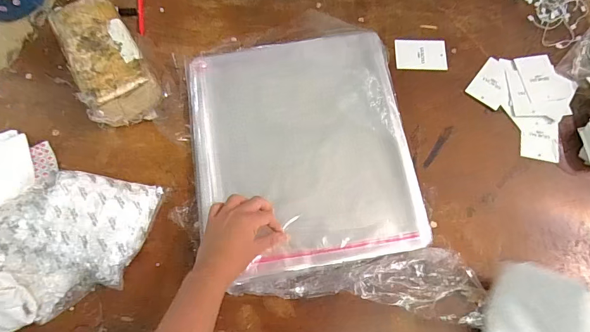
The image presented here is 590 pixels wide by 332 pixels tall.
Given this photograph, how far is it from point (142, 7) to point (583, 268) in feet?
2.791

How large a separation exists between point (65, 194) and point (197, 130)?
205mm

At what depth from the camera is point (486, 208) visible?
56.4cm

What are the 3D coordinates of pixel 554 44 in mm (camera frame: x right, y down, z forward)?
(468, -220, 658)

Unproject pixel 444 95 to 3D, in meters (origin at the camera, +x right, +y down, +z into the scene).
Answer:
(0.259, -0.121, 0.631)

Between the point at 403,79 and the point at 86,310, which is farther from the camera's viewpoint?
the point at 403,79

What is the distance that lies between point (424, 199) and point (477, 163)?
11.5 centimetres

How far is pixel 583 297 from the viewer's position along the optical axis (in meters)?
0.410

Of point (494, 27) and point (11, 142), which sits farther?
point (494, 27)

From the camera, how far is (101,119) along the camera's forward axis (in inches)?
21.69

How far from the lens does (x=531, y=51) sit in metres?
0.653

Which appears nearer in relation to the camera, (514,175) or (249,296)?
(249,296)

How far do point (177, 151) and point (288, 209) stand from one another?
207 millimetres

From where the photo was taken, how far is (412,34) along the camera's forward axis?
2.180 ft

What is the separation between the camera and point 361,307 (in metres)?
0.523

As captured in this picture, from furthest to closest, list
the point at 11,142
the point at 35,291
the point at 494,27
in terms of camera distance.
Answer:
the point at 494,27
the point at 11,142
the point at 35,291

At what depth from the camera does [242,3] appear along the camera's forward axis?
68.7 cm

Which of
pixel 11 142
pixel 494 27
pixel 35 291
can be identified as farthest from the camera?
pixel 494 27

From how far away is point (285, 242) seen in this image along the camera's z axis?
0.535 m

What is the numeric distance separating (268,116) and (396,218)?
0.255m

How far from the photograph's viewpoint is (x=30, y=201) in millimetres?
500

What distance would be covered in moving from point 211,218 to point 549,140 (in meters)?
0.556

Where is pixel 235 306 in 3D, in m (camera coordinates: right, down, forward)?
(-0.084, 0.199, 0.515)
